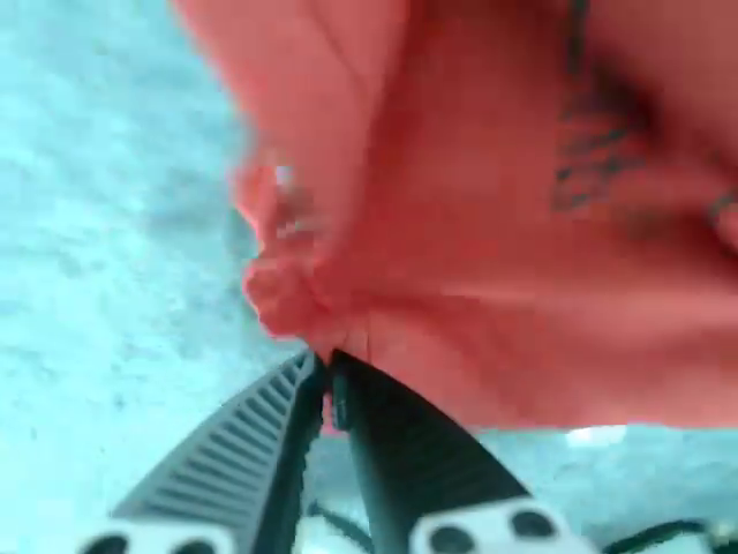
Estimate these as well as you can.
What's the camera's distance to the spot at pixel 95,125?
About 12.1 centimetres.
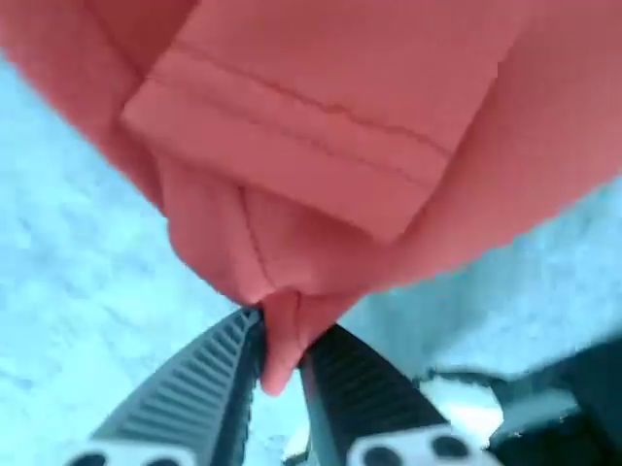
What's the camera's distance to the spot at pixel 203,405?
About 8.7 centimetres.
